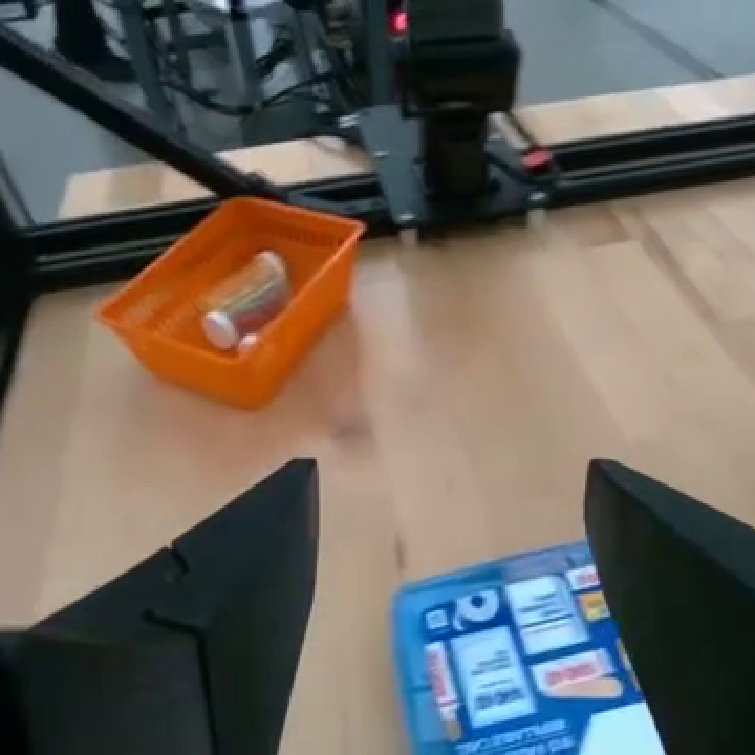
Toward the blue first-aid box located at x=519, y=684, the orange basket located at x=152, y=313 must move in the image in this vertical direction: down.
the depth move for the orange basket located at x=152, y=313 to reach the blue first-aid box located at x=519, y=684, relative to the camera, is closer
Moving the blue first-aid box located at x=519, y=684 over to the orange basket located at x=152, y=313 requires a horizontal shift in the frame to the left.
